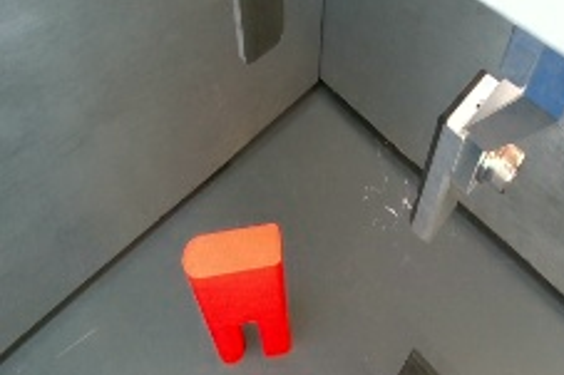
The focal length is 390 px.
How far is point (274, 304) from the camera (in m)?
0.232
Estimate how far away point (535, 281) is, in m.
0.311
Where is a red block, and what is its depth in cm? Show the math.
Pixel: (237, 276)
Opposite edges: (196, 302), (285, 287)
Span in the image = √((285 − 196)² + (302 − 287)²) = 90 px
Real span ≈ 5.0 cm
Distance from the camera = focal length × real span / span in the image = 390 × 5.0 / 90 = 21.7 cm
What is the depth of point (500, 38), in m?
0.321
